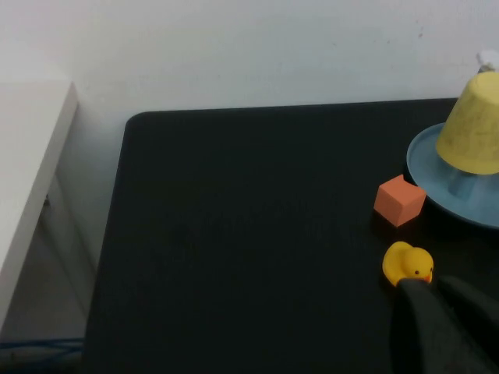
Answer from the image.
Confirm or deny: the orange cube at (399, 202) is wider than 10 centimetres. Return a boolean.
false
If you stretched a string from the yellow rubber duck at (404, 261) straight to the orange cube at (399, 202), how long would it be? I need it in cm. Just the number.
8.2
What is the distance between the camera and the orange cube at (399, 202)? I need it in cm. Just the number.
53.8
